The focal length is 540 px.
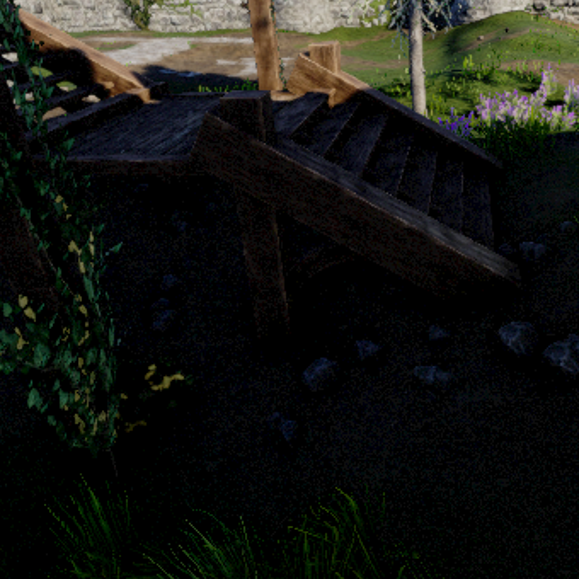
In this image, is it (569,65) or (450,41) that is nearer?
(569,65)

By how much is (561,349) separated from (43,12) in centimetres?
3599

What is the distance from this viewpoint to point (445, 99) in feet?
41.3

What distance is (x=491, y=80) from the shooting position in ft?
44.1

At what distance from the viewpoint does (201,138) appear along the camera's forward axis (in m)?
4.78

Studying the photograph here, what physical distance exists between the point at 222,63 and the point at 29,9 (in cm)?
1511

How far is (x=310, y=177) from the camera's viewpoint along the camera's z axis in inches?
184

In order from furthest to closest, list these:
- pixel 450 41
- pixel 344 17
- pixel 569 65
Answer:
1. pixel 344 17
2. pixel 450 41
3. pixel 569 65

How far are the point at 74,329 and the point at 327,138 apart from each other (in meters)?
3.21

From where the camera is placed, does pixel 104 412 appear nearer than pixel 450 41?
Yes

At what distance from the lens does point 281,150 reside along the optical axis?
15.4ft

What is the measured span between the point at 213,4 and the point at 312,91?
26.6m

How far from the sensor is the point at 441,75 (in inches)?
555

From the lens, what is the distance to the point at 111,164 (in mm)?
5464

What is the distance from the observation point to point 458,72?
46.5 ft

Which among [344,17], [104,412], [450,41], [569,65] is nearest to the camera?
[104,412]

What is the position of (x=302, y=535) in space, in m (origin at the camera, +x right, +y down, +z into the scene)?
(0.11, 1.55, 3.63)

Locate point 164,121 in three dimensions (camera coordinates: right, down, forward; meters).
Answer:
(-1.51, -2.09, 6.72)

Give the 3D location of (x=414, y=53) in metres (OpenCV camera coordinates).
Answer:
(2.48, -4.64, 10.12)

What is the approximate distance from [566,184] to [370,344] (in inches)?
123

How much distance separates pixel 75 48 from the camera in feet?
26.2

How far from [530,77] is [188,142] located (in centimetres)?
1147
